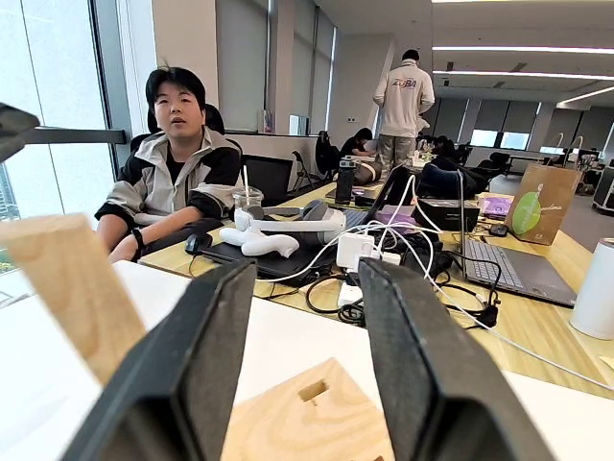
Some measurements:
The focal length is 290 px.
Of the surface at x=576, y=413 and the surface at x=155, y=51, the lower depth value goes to the surface at x=576, y=413.
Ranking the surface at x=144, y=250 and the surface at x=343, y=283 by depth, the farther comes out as the surface at x=144, y=250.
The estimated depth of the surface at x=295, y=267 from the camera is 591 mm.
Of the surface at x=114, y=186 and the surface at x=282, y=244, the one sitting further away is the surface at x=114, y=186.
